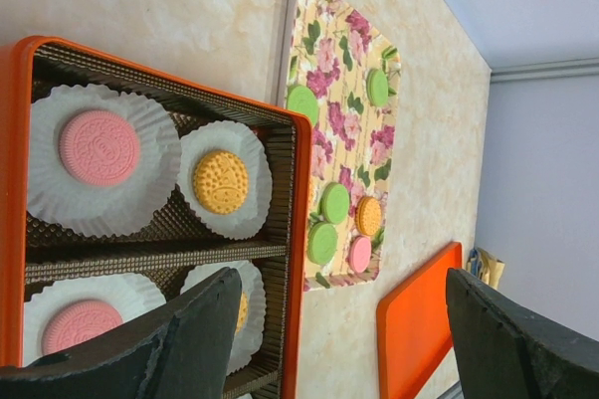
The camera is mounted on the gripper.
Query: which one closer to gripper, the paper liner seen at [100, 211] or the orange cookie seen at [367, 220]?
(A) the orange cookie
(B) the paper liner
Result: (B)
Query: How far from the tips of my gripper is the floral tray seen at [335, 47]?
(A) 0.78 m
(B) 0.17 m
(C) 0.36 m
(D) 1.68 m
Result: (C)
